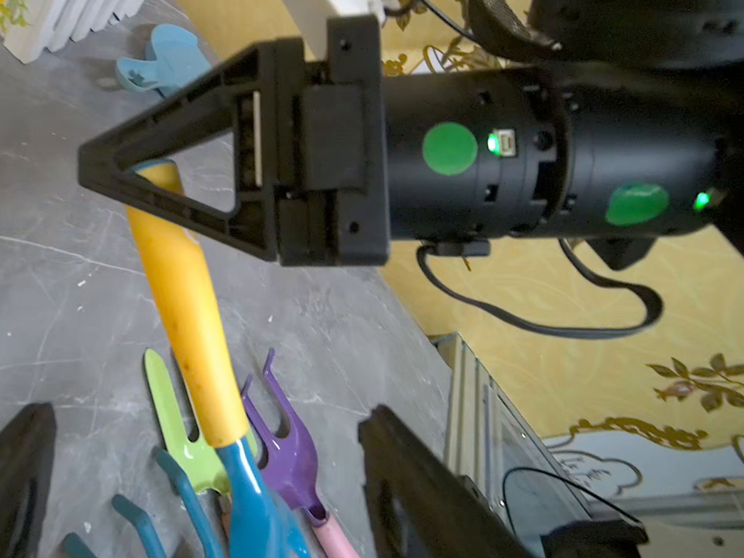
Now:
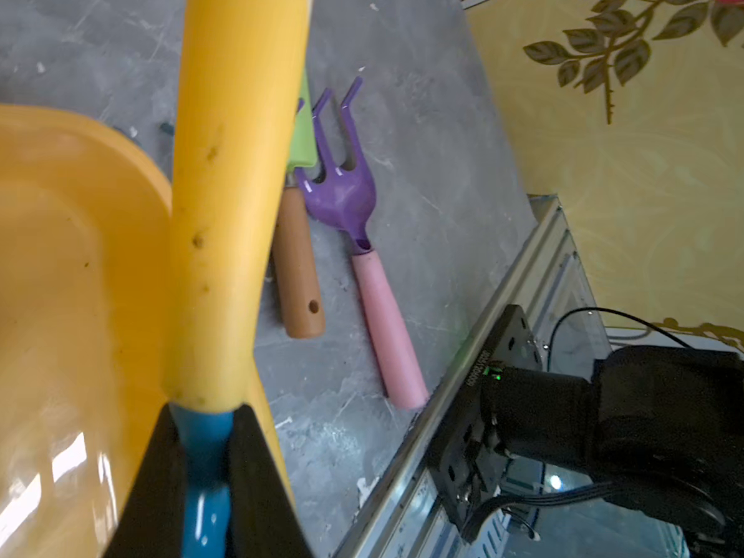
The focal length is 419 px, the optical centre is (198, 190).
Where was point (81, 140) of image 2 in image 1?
out of view
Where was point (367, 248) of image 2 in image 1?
[323, 516]
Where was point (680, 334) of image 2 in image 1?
[594, 432]
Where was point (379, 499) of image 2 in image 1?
out of view
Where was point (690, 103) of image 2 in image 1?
[516, 248]
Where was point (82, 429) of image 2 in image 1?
out of view
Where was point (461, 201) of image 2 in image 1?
[385, 392]
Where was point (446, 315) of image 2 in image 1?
hidden
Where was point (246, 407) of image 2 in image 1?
moved
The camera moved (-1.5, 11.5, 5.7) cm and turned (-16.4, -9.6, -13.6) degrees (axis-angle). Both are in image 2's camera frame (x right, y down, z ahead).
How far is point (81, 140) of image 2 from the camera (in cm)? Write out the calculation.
Same point in image 1: out of view, so can't triangulate
Estimated depth ≈ 13.9 cm
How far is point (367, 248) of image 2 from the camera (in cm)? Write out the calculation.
Same point in image 1: (323, 516)
Lens distortion: small, but non-square pixels can throw off triangulation
Estimated depth ≈ 29.3 cm
